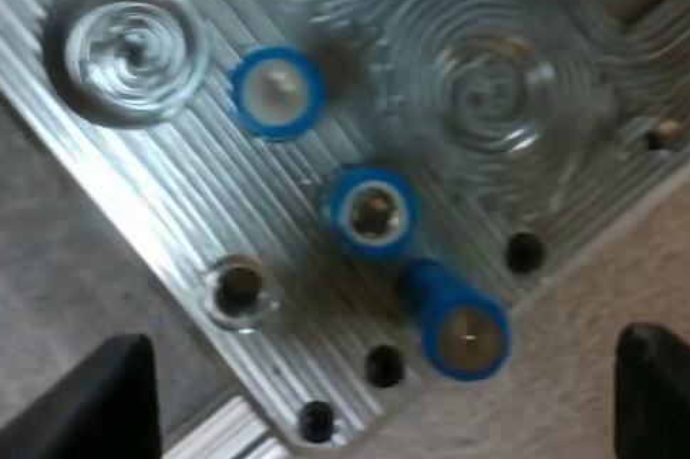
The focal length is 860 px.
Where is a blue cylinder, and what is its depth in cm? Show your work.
Position in the image: (464, 324)
Endpoints: (427, 358), (474, 288)
Size in the image = √((474 − 427)² + (358 − 288)²) = 84 px
Real size ≈ 1.9 cm
Depth = focal length × real size / size in the image = 860 × 1.9 / 84 = 19.5 cm
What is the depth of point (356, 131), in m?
0.221
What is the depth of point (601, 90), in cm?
22.7
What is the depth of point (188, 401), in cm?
27.3
